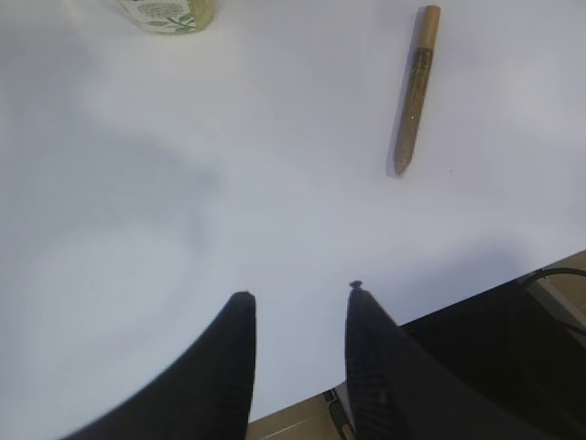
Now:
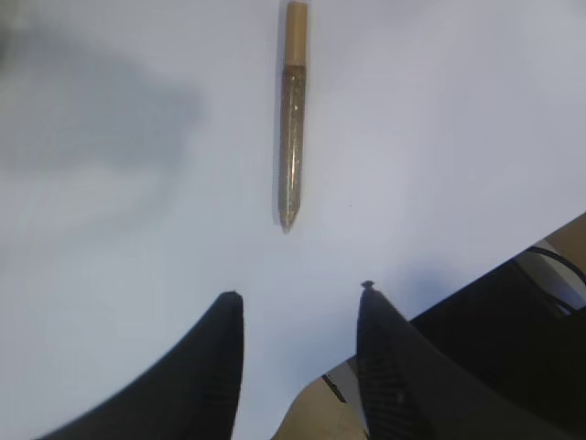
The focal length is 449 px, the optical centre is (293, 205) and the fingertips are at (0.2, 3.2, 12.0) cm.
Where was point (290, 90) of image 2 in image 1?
[419, 66]
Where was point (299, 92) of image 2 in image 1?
[425, 69]
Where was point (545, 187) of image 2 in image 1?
out of view
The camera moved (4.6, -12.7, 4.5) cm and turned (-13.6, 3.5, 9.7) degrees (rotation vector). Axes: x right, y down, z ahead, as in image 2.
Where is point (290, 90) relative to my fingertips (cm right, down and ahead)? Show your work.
Same point in image 1: (419, 66)
Lens distortion: small
With the camera's turn undone = (419, 66) rotated by (13.6, -3.5, -9.7) degrees = (366, -79)
Parallax in y = -79 - 90 = -169 px
Pixels from centre = -79 - 205 = -284 px
Depth = (focal length · move down - pixels from centre · move ahead) / parallax = (449 · (-12.7) - (-284) · 4.5) / (-169) = (-5702.3 - (-1278)) / (-169) = -4424.3 / (-169) = 26.2 cm
Right of the camera = (x - centre x) · depth / focal length = (290 - 293) · 26.2 / 449 = -0.2 cm
Down from the camera = (y - centre y) · depth / focal length = (90 - 205) · 26.2 / 449 = -6.7 cm
From the fingertips = (right, down, depth) - fingertips = (-0.2, -6.7, 26.2) - (0.2, 3.2, 12.0) = (-0.4, -9.9, 14.2) cm
If I closed now, would that point be between the fingertips? no
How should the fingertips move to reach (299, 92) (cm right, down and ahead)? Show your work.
Same point in image 1: (425, 69)
Lens distortion: small
With the camera's turn undone = (425, 69) rotated by (13.6, -3.5, -9.7) degrees = (372, -76)
Parallax in y = -76 - 92 = -168 px
Pixels from centre = -76 - 205 = -281 px
Depth = (focal length · move down - pixels from centre · move ahead) / parallax = (449 · (-12.7) - (-281) · 4.5) / (-168) = (-5702.3 - (-1264.5)) / (-168) = -4437.8 / (-168) = 26.4 cm
Right of the camera = (x - centre x) · depth / focal length = (299 - 293) · 26.4 / 449 = 0.4 cm
Down from the camera = (y - centre y) · depth / focal length = (92 - 205) · 26.4 / 449 = -6.6 cm
From the fingertips = (right, down, depth) - fingertips = (0.4, -6.6, 26.4) - (0.2, 3.2, 12.0) = (0.2, -9.8, 14.4) cm
If I closed now, would that point be between the fingertips? no
